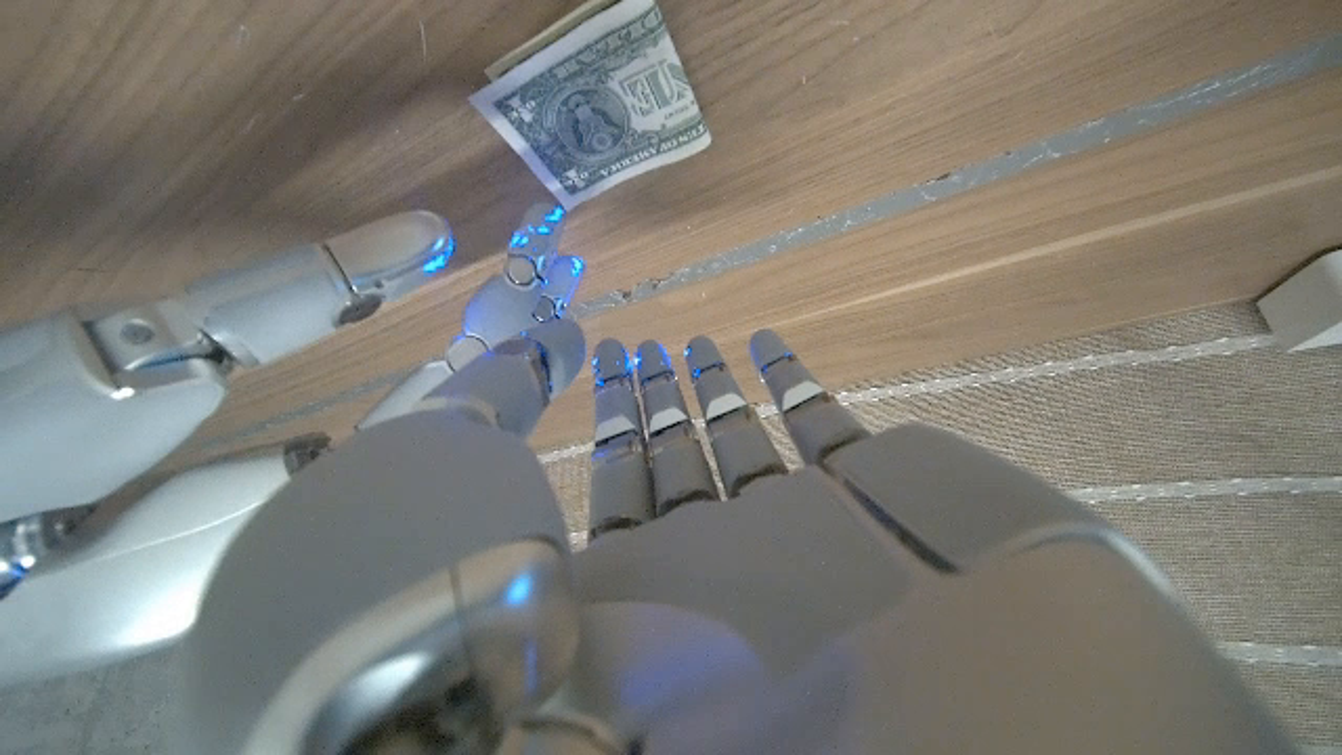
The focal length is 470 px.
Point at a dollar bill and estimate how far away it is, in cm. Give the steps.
Position in the image: (590, 108)
Edge pixels: (514, 149), (681, 65)
Size in the image = √((681 - 514)² + (149 - 65)²) = 187 px
True size ≈ 7.9 cm
Depth = focal length × true size / size in the image = 470 × 7.9 / 187 = 19.9 cm
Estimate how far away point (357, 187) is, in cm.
23.2
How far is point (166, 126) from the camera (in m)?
0.199
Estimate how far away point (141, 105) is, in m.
0.191
